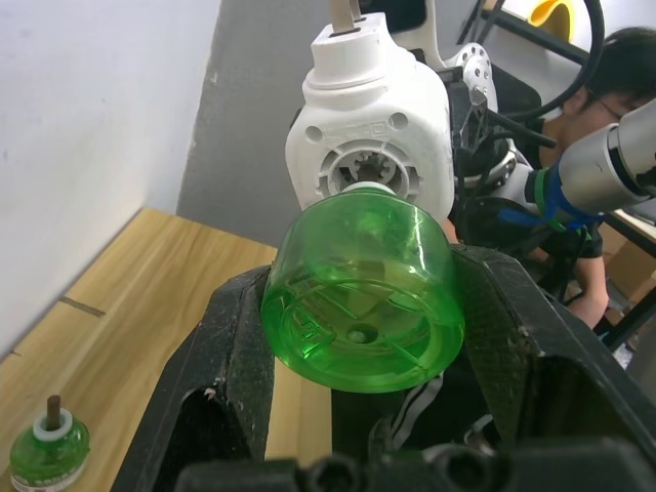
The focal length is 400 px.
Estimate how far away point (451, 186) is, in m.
0.129
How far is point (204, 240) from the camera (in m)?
0.542
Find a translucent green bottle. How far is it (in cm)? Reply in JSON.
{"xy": [362, 298], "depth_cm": 8.6}
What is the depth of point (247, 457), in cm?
6.6
